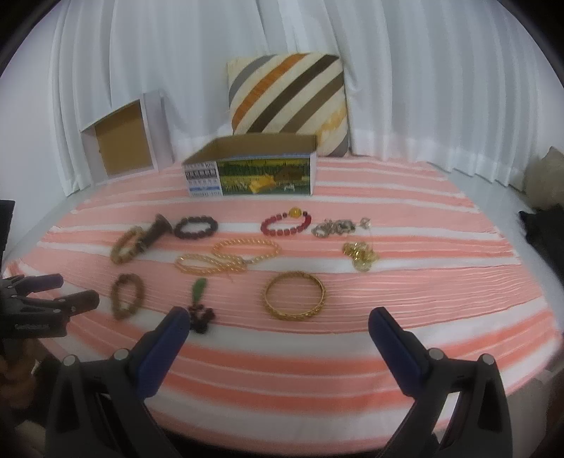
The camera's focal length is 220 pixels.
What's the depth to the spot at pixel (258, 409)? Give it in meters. Roughly 0.127 meters
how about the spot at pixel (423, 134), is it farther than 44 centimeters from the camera Yep
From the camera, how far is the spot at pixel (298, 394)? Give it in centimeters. Roughly 13.7 centimeters
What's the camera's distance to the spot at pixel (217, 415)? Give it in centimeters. Roughly 12.2 centimeters
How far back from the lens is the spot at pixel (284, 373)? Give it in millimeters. Roughly 153 millimeters
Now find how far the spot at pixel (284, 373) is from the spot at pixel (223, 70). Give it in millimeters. Roughly 825 millimeters
